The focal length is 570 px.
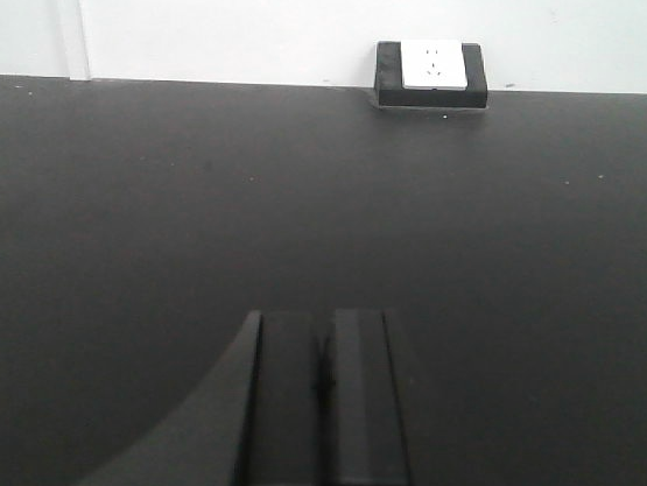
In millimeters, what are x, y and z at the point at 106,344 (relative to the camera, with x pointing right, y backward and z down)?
(-130, -352, 61)

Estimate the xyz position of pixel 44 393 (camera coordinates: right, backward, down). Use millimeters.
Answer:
(-150, -316, 80)

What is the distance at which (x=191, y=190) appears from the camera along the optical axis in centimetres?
53.5

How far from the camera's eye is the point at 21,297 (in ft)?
1.270

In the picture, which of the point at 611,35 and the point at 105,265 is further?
the point at 611,35

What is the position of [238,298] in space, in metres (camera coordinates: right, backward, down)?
(-0.058, -0.393, 0.038)

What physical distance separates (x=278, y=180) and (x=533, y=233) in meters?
0.240

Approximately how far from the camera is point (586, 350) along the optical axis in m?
0.361

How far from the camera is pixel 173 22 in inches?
31.31

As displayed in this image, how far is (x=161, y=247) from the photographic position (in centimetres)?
44.6

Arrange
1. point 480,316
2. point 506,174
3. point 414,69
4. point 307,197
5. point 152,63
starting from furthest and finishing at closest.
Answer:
point 152,63 → point 414,69 → point 506,174 → point 307,197 → point 480,316

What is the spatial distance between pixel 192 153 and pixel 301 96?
0.793 feet

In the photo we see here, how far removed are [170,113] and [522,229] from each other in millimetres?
453

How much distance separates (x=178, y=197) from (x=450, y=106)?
0.416 meters

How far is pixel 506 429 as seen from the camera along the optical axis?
0.307 meters

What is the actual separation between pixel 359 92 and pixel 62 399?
2.039ft

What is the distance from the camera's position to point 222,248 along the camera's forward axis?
448 millimetres

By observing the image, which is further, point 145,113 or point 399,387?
point 145,113

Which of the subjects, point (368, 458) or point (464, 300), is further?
point (464, 300)

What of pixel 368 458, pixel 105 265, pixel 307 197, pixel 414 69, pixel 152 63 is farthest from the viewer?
pixel 152 63

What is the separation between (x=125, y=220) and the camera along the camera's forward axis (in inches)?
18.95

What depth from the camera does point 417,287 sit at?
413 mm

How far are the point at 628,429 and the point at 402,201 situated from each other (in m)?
0.273
